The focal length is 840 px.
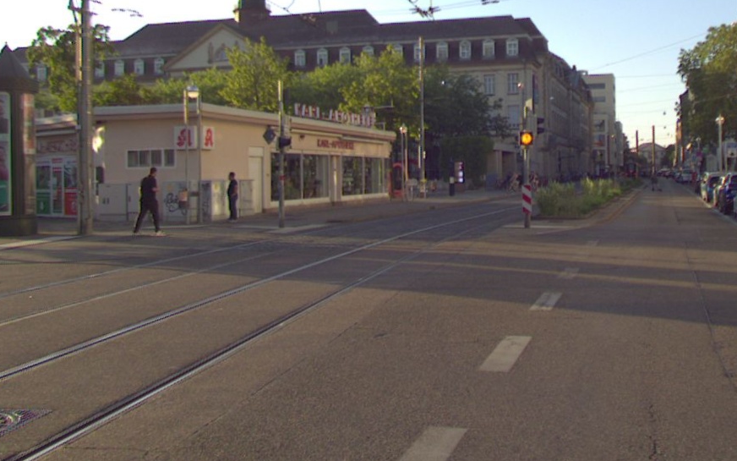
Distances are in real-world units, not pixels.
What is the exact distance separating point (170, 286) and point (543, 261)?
22.7 ft

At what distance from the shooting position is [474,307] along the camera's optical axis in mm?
10007

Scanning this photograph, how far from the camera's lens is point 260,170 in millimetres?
35012

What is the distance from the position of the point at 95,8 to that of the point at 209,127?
7.44 m

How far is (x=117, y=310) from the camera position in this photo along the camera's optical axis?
1036cm

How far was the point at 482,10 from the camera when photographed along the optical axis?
20.3m

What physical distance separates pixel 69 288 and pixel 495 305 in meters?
6.45

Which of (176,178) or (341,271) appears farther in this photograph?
(176,178)

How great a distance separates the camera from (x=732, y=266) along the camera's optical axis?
14.8 meters

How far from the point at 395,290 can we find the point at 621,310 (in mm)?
3151

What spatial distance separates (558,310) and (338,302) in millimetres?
2732

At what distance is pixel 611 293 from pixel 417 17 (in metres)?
11.3

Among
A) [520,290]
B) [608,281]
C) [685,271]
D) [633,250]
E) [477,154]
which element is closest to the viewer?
[520,290]

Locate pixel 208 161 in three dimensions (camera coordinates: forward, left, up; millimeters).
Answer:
(30907, 5697, 2441)

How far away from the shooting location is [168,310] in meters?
10.4

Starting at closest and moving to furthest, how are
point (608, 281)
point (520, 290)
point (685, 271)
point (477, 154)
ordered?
point (520, 290) → point (608, 281) → point (685, 271) → point (477, 154)

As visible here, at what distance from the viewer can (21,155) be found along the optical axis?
24.9 m

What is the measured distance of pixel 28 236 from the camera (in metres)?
25.1

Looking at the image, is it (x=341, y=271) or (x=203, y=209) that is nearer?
(x=341, y=271)

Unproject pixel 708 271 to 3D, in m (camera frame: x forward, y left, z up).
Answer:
(13.83, -5.72, -0.69)

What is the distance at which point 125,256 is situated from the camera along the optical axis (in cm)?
1890

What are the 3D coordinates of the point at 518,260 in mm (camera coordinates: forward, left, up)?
(15926, -2875, -565)

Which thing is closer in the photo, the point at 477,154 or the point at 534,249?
the point at 534,249
